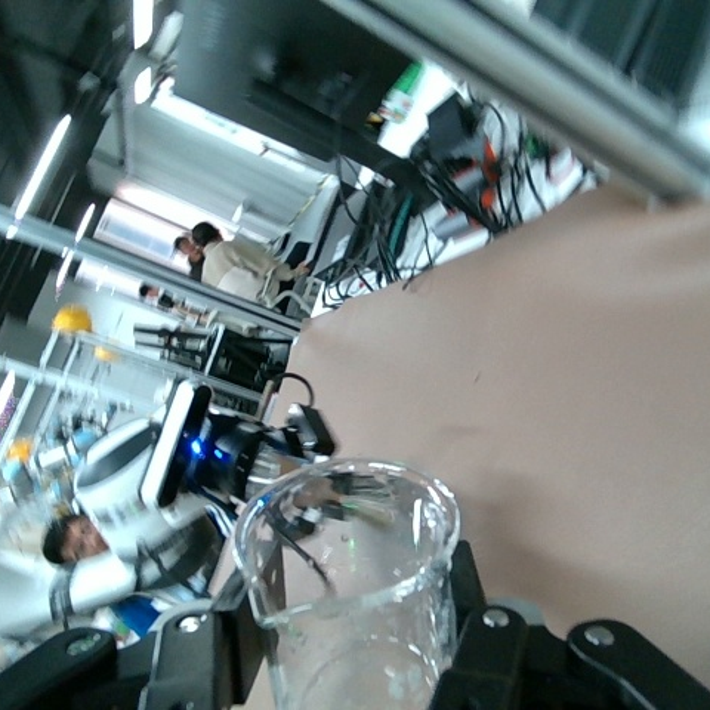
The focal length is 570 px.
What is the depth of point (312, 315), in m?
1.44
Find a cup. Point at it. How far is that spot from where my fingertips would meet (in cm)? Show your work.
Where the fingertips would meet: at (360, 565), depth ≈ 16.4 cm
Cup: at (346, 543), depth ≈ 15.6 cm
Forward = object depth - fingertip depth = 15.6 - 16.4 = -0.8 cm
Right of the fingertips ≈ -0.3 cm
Down from the fingertips ≈ -0.9 cm
Straight-line distance = √(forward² + right² + down²) = √((-0.8)² + (-0.3)² + (-0.9)²) = 1.2 cm
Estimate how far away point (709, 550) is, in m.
0.31
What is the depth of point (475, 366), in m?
0.61
